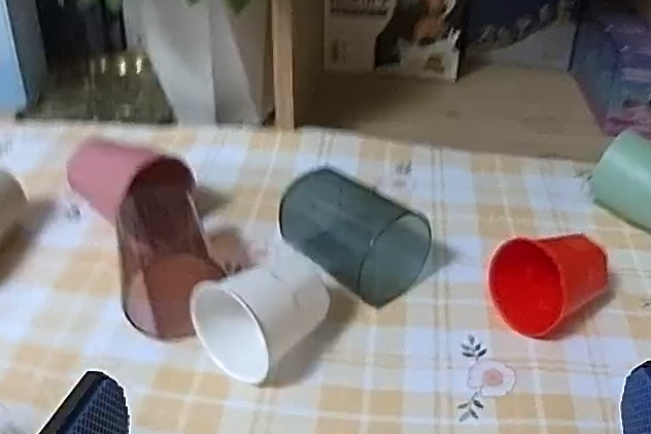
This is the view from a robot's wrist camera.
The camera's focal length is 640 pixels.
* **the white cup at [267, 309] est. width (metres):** 0.059
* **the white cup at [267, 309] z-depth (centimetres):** 36.2
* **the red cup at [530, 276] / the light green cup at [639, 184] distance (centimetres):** 14.8
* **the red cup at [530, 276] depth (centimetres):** 44.4
